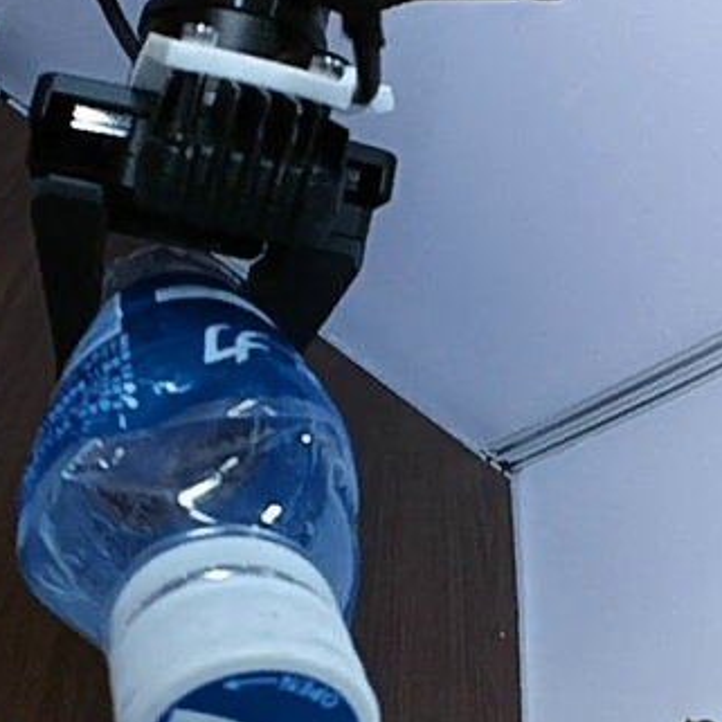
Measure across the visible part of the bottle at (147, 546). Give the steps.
Physical size ~ 5.2 cm
Endpoints: (21, 559), (353, 527)
Apparent size = sqrt((353 - 21)**2 + (559 - 527)**2) = 334 px
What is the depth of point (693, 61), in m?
0.523
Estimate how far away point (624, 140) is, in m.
0.586
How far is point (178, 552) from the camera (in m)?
0.091
